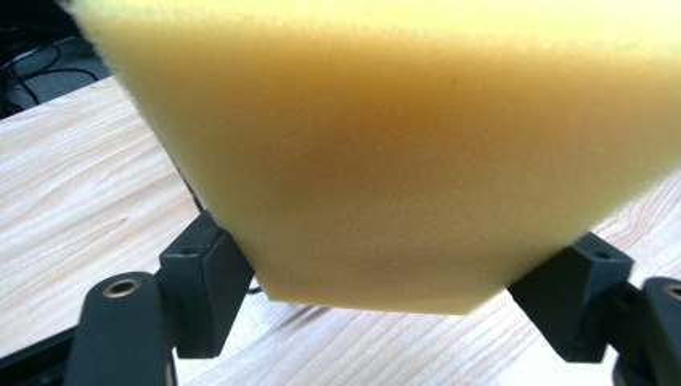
What is the depth value of the point at (212, 291)?
=> 71mm
What is the distance between the camera and the point at (607, 280)?
=> 68mm
The point at (207, 370) or the point at (0, 234), farther from camera?
=> the point at (0, 234)
distance from the point at (212, 291) to the point at (191, 367)?
=> 171mm
How far is the point at (207, 370) located from the point at (0, 234)?
=> 197mm
Could you work out the distance between the point at (328, 332) and the point at (607, 280)?
=> 173mm
